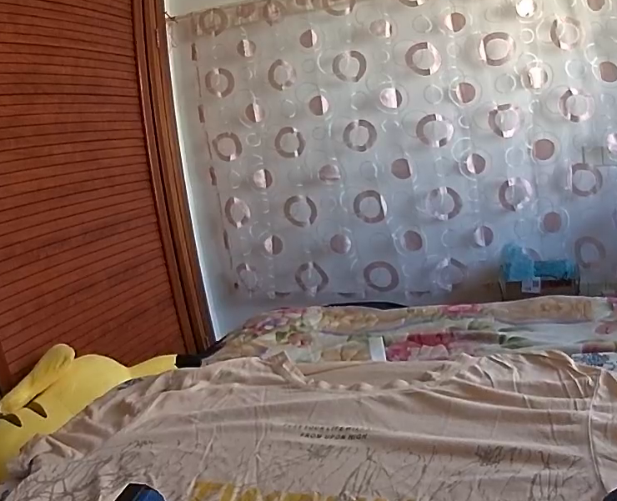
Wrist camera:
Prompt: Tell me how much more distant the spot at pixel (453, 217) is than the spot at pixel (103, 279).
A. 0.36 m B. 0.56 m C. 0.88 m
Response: C.

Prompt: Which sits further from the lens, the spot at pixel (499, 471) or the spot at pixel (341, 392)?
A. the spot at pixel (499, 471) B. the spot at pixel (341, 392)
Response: B.

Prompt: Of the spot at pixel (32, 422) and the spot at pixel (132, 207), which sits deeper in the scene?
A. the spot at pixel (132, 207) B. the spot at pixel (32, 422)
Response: A.

